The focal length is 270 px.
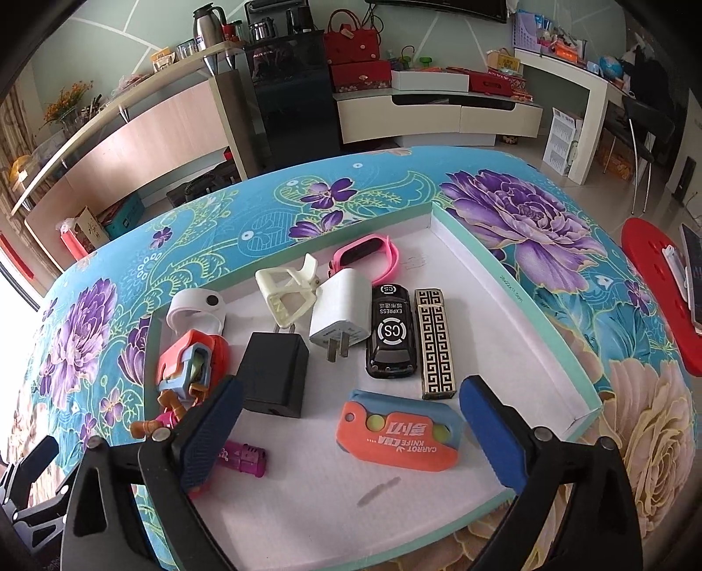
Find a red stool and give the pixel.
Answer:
(658, 299)

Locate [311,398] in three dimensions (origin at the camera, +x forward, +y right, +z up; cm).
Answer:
(17.4, -2.6, -6.5)

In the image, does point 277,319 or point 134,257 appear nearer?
point 277,319

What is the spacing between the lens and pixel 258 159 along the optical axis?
1178mm

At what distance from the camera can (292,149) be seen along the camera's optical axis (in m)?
1.090

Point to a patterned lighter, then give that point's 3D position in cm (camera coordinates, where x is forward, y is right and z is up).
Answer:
(435, 343), at (16.9, 5.6, -2.7)

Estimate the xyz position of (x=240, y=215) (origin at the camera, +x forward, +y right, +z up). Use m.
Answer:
(0.308, -0.138, 0.109)

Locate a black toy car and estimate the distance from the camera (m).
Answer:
(391, 334), 0.163 m

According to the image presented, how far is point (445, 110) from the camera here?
1.057 meters

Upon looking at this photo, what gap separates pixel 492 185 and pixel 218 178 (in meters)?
1.050

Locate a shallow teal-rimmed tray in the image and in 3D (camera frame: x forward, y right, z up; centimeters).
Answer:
[482,316], at (19.3, 10.4, -1.1)

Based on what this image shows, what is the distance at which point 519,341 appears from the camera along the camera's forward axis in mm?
176

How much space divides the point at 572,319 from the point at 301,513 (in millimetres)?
256

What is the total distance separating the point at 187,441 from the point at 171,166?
159.2cm

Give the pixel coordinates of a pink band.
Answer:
[369,259]

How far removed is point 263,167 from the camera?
1.264m

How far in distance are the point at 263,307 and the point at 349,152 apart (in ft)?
4.323

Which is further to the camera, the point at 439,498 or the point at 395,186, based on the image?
the point at 395,186

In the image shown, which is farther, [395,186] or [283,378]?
[395,186]

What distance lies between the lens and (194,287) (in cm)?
25.7

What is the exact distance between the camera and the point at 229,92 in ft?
2.412

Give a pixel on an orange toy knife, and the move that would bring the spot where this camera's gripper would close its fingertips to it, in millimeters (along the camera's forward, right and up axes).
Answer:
(399, 433), offset (4, 26, -35)

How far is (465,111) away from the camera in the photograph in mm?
1065
